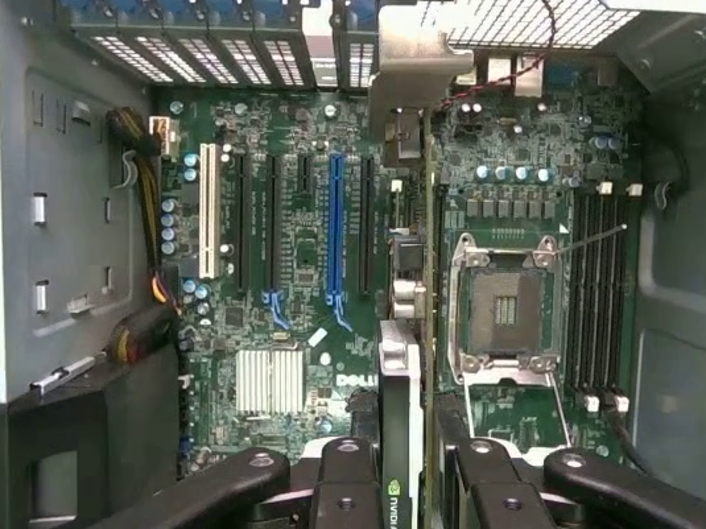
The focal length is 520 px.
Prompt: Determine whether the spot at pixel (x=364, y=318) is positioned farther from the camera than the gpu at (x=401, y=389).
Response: Yes.

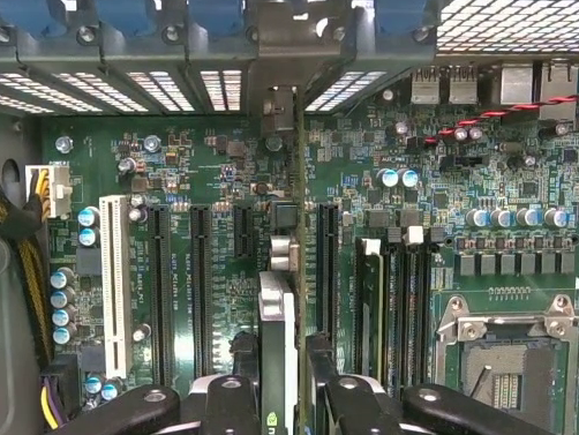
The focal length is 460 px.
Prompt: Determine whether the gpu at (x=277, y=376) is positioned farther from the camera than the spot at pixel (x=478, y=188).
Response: No.

